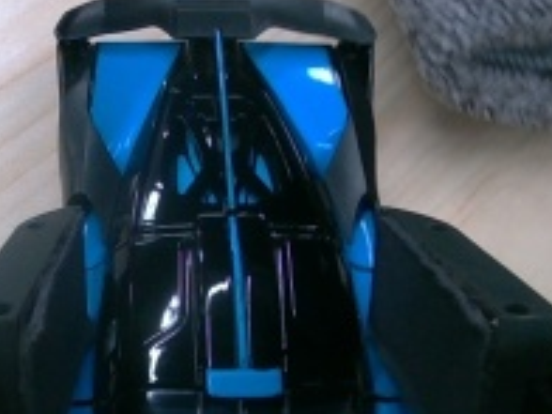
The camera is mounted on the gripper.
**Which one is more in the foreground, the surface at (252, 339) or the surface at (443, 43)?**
The surface at (252, 339).

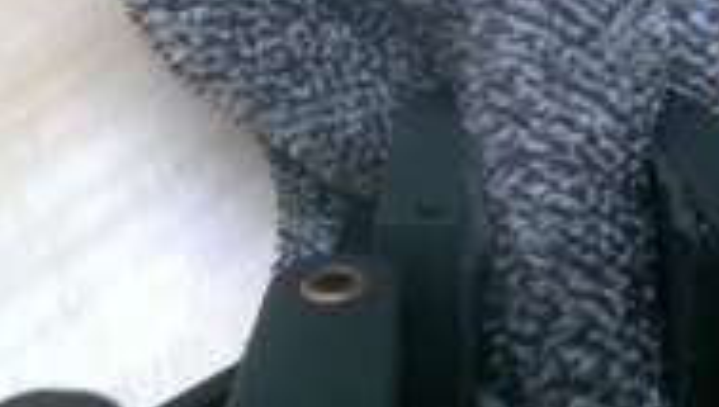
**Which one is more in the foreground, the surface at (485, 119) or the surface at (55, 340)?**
The surface at (485, 119).

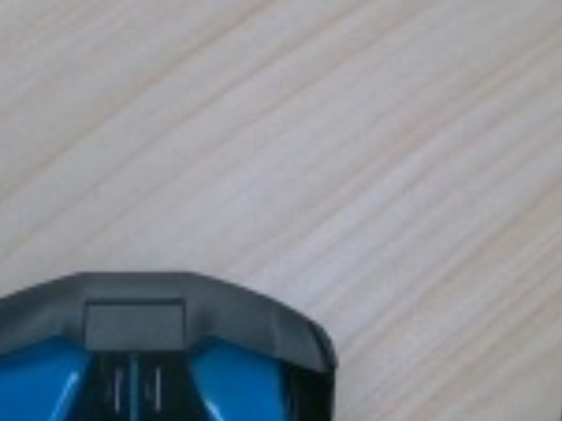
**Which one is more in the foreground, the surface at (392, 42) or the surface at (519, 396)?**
The surface at (519, 396).

